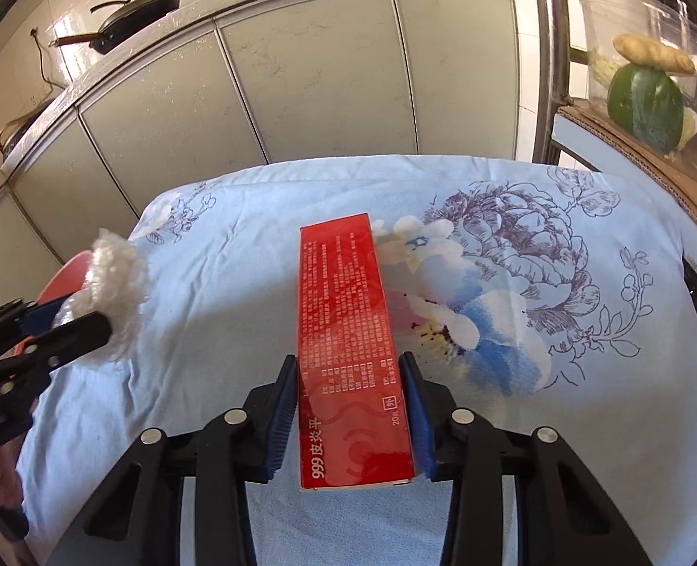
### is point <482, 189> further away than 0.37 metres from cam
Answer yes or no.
no

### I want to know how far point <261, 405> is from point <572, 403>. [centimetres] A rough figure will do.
Looks like 13 centimetres.

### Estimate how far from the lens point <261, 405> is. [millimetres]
It's about 85 millimetres away.

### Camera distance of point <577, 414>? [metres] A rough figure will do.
Its depth is about 0.09 metres.

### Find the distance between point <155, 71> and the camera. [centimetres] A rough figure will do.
Maybe 41 centimetres.

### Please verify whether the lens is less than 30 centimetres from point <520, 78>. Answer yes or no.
no

